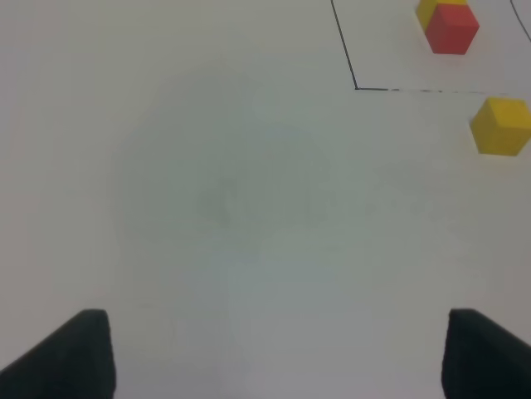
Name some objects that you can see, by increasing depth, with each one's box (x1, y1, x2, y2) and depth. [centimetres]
yellow cube: [470, 97, 531, 156], 47.8 cm
red cube: [426, 3, 480, 55], 56.9 cm

